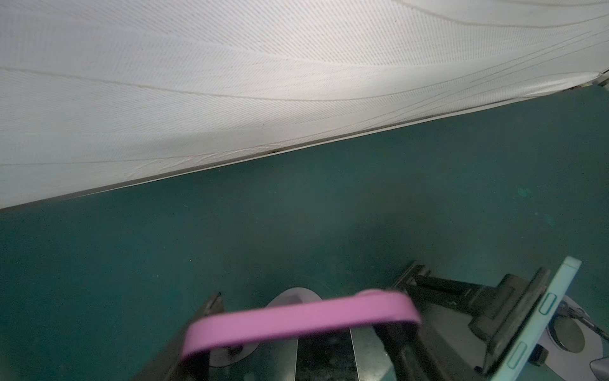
The actual distance between the pink phone seen at x=301, y=321 and the point at x=454, y=303 is close to 158 mm.
From the point at x=488, y=355 to the point at x=410, y=64 it is 246 mm.
The pink phone seen at x=301, y=321 has a depth from the camera of 58 mm.
Looking through the camera, the point at x=220, y=96 is about 204 mm away.
The z-distance from the camera to the point at x=546, y=73 is 356 mm.
The real-world distance between the point at x=67, y=57 and the point at x=546, y=73 is approximately 612 mm.
